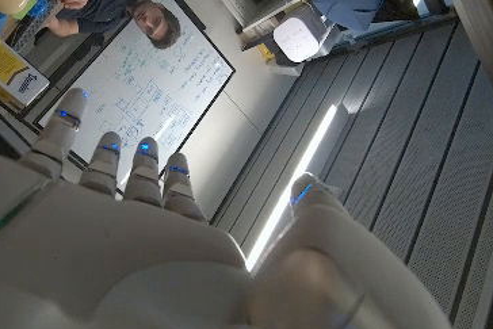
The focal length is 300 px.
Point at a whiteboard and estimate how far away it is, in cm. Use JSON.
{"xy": [153, 88], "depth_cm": 195.4}
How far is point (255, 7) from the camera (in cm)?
231.0
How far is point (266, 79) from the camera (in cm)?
260.5
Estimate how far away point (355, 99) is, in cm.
208.3
